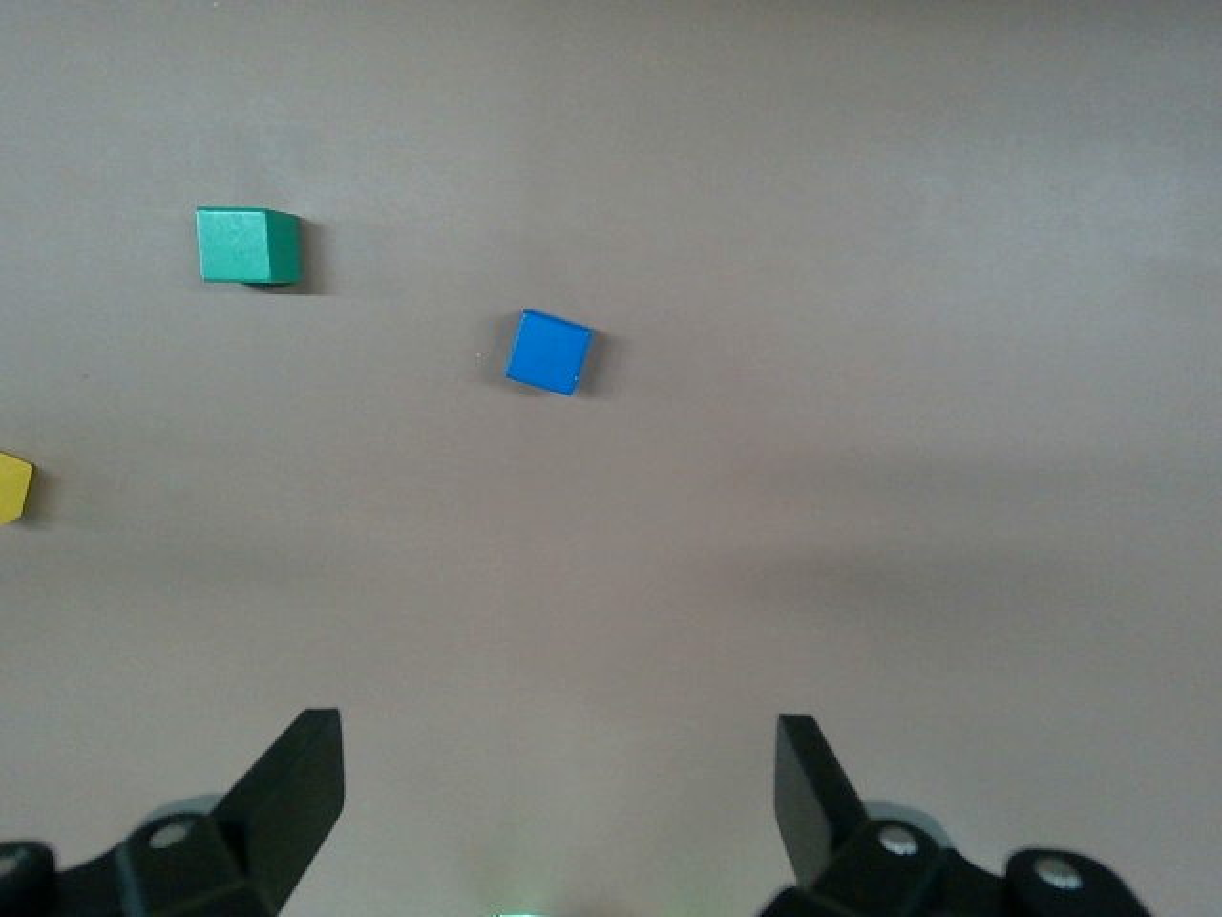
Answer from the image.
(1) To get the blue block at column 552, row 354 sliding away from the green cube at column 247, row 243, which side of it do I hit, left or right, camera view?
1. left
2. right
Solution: 1. left
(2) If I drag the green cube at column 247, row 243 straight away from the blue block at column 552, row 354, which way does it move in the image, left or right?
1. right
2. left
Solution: 2. left
